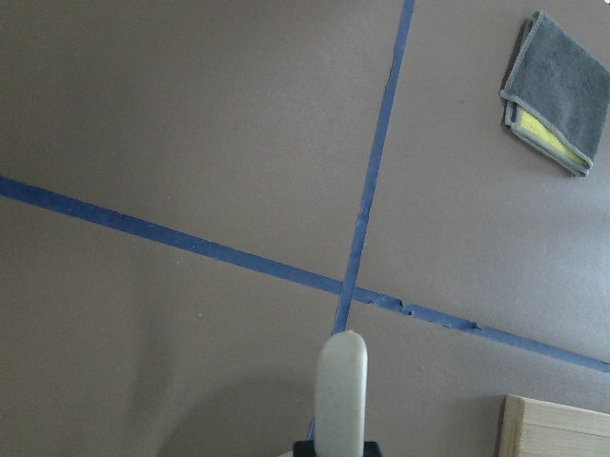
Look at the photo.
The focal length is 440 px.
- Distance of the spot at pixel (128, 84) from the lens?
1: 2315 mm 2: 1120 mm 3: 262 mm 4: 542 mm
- 3
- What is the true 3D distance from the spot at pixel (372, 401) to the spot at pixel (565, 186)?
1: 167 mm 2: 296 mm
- 2
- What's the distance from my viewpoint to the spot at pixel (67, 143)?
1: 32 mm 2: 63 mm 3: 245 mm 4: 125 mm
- 3
